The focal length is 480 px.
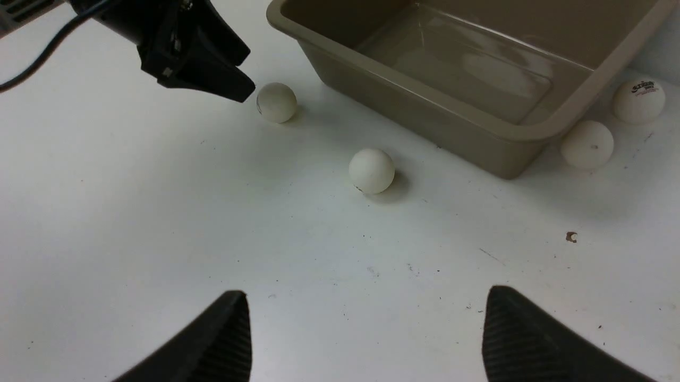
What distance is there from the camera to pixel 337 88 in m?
0.512

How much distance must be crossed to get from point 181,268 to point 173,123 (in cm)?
19.3

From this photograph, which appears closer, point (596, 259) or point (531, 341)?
point (531, 341)

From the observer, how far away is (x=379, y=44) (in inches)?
22.17

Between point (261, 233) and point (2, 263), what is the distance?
0.246 m

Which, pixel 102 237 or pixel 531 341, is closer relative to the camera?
pixel 531 341

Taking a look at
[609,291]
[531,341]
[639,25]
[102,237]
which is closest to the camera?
[531,341]

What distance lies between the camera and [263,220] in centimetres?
43.3

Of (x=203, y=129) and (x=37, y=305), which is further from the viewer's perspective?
(x=203, y=129)

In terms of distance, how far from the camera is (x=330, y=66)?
46.5 cm

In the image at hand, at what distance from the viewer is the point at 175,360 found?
0.273 ft

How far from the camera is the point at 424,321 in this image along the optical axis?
1.165 ft

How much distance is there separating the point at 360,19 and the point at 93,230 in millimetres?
359

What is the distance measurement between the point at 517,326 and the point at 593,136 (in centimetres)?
34.2

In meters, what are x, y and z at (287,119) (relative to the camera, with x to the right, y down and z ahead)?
(-0.065, -0.082, 0.495)

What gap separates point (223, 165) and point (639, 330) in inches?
14.91

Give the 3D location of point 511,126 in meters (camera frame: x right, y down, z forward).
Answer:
(0.112, -0.051, 0.336)

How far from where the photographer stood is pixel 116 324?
0.391 m

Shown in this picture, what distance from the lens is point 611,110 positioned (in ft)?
1.487

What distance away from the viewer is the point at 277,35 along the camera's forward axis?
0.606 metres

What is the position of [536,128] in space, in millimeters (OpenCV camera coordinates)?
(128, -49, 333)

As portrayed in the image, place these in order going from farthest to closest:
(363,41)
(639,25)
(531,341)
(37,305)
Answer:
(363,41), (37,305), (639,25), (531,341)

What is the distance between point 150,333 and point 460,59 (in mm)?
406
